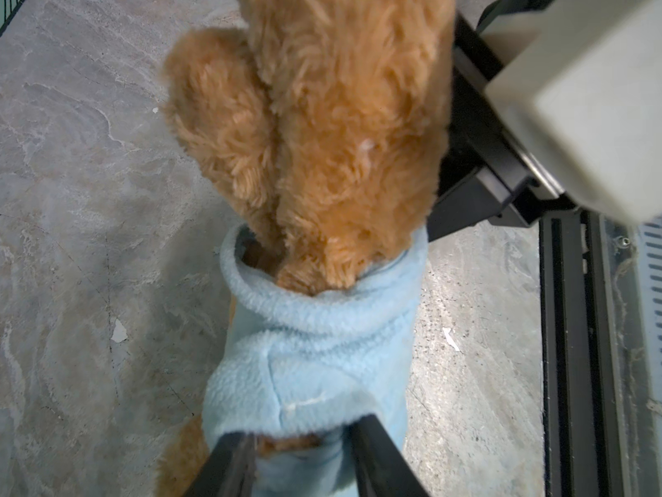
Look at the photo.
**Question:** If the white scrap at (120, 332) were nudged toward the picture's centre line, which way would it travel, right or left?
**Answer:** right

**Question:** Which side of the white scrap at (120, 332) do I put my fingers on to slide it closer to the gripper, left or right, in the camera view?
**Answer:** left

